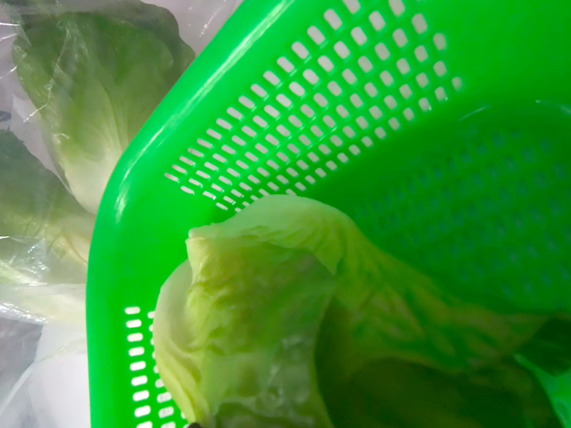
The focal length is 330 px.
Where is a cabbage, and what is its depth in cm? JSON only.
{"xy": [100, 51], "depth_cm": 22.3}
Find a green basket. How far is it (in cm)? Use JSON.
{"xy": [502, 111], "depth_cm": 14.0}
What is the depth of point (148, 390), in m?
0.174
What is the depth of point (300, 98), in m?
0.138
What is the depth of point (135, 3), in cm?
24.0
